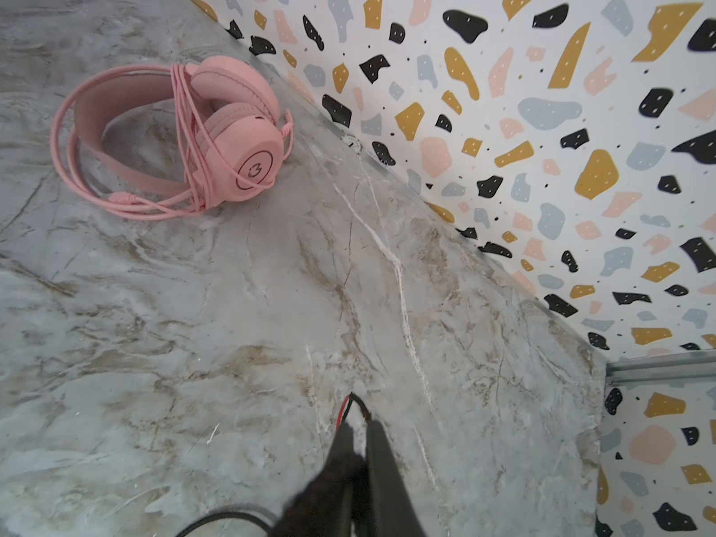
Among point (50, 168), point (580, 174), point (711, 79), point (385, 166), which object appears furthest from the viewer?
point (385, 166)

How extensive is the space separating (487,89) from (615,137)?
0.150 metres

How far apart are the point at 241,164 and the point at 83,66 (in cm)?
25.3

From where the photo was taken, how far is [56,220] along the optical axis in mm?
303

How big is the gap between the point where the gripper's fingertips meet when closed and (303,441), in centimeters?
25.8

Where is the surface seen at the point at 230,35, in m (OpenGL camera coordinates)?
(-0.210, 0.360, -0.495)

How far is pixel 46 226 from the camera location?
29.8 centimetres

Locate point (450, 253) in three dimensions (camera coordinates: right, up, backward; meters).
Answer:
(0.148, 0.022, -0.484)

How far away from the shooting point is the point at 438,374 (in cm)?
40.2

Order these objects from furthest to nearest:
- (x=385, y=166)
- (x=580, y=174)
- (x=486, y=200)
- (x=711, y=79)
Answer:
(x=385, y=166) → (x=486, y=200) → (x=580, y=174) → (x=711, y=79)

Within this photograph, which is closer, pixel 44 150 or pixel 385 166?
pixel 44 150

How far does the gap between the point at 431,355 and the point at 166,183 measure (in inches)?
14.30

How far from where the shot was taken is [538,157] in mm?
391

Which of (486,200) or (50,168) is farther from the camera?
(486,200)

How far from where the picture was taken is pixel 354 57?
1.389ft

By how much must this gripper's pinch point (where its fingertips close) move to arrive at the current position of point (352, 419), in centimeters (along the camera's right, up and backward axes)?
(-0.6, -11.0, -24.8)

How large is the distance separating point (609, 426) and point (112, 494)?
711mm

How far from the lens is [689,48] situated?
26.8 cm

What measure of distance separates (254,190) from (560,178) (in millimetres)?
396

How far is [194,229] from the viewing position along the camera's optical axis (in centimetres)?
34.9

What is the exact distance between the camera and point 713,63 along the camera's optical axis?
267mm

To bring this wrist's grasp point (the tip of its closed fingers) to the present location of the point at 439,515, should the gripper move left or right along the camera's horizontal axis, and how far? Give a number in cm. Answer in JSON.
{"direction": "right", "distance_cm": 9.2}

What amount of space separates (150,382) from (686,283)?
2.144ft

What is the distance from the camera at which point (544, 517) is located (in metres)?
0.389

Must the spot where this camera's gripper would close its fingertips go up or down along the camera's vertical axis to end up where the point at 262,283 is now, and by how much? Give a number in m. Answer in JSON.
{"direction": "up", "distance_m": 0.033}

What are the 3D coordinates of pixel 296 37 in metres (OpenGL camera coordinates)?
(-0.092, 0.322, -0.446)

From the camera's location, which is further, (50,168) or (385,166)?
(385,166)
